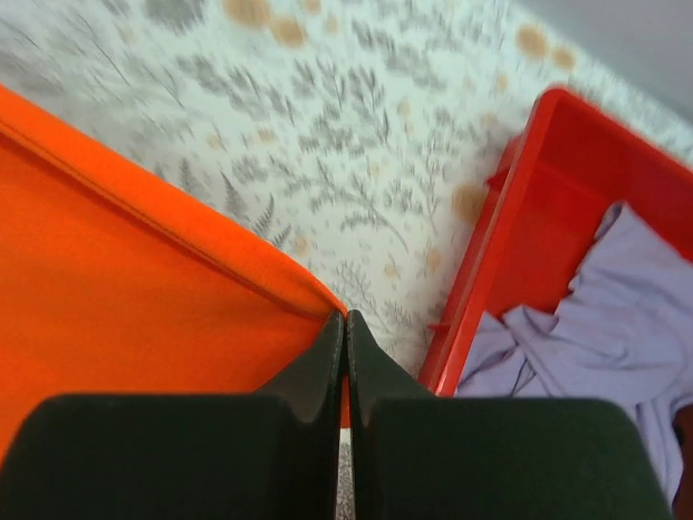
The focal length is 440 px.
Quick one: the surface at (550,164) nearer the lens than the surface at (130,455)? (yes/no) No
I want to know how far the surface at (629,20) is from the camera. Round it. 0.46 m
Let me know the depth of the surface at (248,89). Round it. 0.37 m
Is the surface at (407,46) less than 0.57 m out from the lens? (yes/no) Yes
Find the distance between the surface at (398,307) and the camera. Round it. 0.37 m
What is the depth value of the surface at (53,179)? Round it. 0.17 m
